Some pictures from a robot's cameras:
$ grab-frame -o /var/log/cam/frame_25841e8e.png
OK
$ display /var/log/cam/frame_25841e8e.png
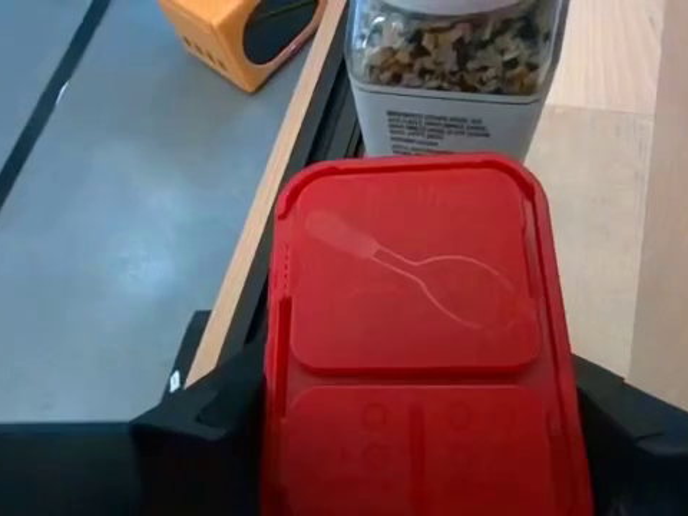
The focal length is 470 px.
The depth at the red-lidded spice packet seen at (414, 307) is 6.9 cm.
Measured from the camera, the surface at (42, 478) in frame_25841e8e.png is 3.6 cm away.
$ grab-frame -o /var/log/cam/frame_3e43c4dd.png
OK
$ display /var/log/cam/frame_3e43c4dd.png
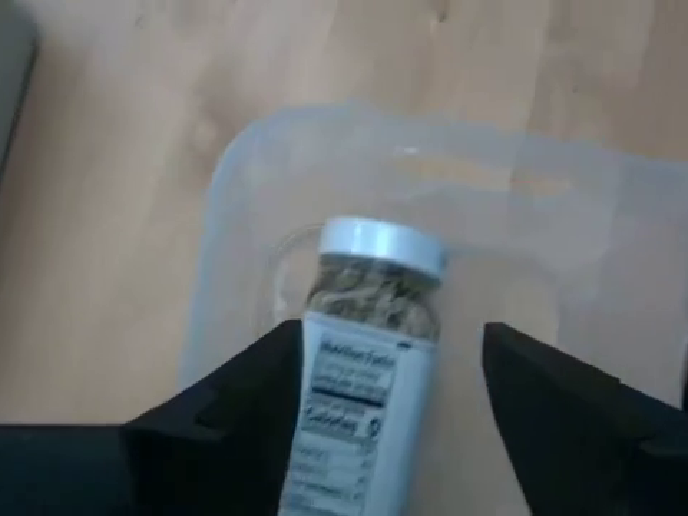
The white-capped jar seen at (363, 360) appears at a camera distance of 13.4 cm.
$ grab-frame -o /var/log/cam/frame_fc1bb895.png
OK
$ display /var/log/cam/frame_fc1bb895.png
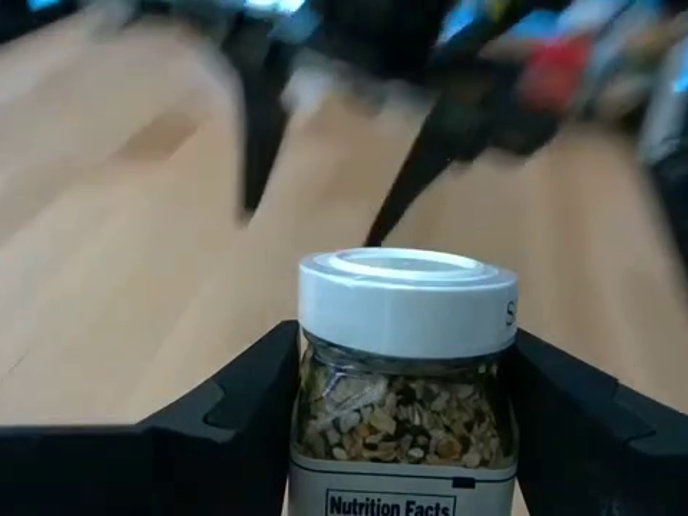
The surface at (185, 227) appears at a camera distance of 33.9 cm.
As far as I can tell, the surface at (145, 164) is 39.2 cm from the camera.
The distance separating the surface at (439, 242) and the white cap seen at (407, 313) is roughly 28.5 cm.
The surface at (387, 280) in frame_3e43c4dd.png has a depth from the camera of 14.0 cm.
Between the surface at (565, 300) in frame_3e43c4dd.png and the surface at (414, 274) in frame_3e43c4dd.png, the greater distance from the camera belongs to the surface at (565, 300) in frame_3e43c4dd.png.
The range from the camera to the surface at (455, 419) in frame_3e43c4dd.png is 18.6 cm.
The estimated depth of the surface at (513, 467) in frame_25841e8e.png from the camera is 6.1 cm.
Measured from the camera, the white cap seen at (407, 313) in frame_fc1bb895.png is 7.4 cm away.
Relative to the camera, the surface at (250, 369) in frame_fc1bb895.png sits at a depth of 7.9 cm.
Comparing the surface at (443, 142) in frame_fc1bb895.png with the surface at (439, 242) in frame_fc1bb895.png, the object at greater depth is the surface at (439, 242) in frame_fc1bb895.png.
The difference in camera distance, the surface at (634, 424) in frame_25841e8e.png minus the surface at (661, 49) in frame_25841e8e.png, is -11.3 cm.
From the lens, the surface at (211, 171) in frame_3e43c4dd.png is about 19.2 cm away.
